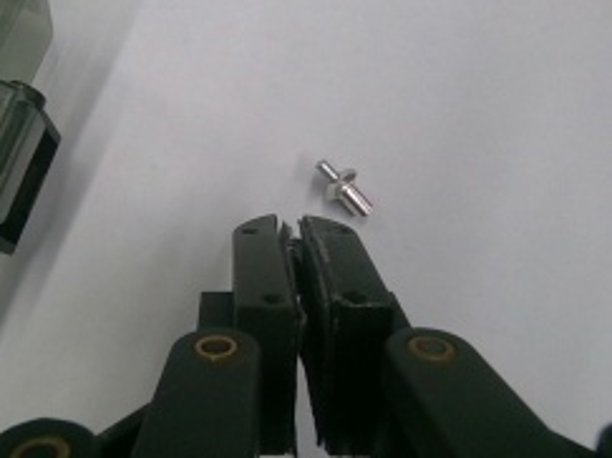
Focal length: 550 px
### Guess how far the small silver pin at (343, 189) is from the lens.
around 13.3 centimeters

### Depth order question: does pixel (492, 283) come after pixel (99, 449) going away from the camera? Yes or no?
yes

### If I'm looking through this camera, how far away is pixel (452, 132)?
around 15.0 centimeters

